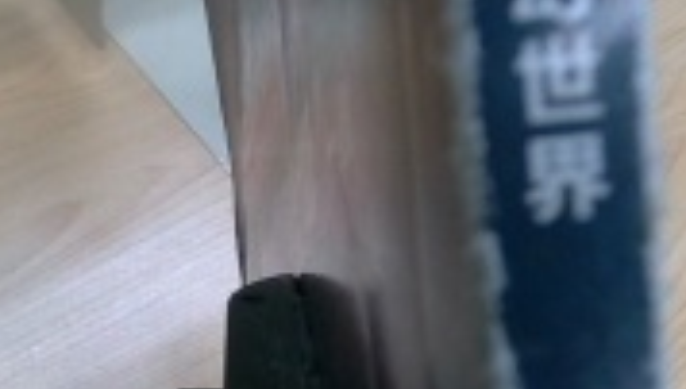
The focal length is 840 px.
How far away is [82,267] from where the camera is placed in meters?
0.285

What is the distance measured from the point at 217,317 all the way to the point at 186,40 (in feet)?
0.407

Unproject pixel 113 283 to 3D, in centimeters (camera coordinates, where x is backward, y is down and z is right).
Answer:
(-28.6, 3.1, -8.1)

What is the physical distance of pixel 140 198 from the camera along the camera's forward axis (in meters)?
0.306

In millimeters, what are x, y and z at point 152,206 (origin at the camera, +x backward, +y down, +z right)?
(-306, 4, -71)

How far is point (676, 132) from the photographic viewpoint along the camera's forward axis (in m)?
0.396

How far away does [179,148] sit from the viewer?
0.322 meters

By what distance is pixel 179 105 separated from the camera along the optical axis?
1.088 feet

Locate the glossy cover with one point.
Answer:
(356, 182)

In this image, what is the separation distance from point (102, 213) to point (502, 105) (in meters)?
0.274

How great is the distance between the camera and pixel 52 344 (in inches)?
10.54

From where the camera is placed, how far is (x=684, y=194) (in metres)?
0.377

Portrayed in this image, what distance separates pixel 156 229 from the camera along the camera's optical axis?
30.1 cm
